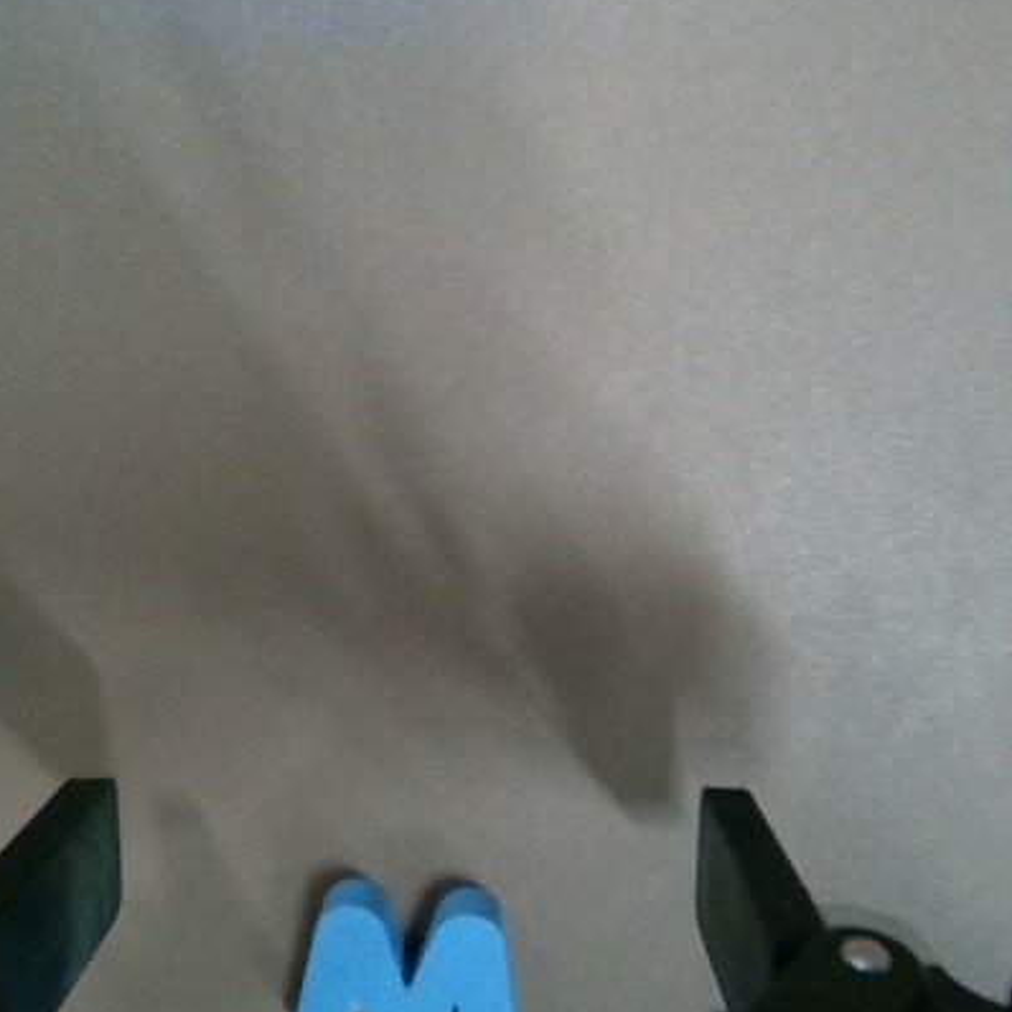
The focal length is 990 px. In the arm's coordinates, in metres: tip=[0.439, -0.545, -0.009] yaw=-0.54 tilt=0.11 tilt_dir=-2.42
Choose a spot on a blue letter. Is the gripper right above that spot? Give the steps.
Blue letter: pixel (354, 975)
Going straight down, the gripper lands at: (411, 835)
Error right in the image ≈ -0.010 m
Error up in the image ≈ -0.021 m
Image right, in the arm's axes = (cos(yaw), sin(yaw)) = (cos(-0.54), sin(-0.54)) = (0.858, -0.514)
Image up, in the arm's axes = (-sin(yaw), cos(yaw)) = (0.514, 0.858)
Move = error right · image right + error up · image up = -0.010 · (0.858, -0.514) + (-0.021) · (0.514, 0.858) = (-0.019, -0.013) m
Target = tip + move = (0.439, -0.545) + (-0.019, -0.013) = (0.420, -0.558) m
Distance to move = √((-0.019)² + (-0.013)²) = 0.023 m
Lined up (within 0.02 m)? 0.023 ≥ 0.02, so no
